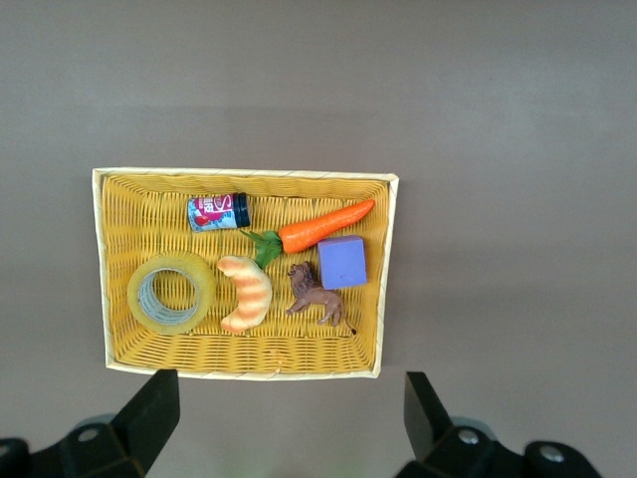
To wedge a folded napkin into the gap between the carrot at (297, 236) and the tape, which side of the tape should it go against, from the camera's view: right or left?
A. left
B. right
B

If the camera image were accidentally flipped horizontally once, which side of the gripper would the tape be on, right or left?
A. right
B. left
A

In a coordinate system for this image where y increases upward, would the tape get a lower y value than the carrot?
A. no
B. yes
B

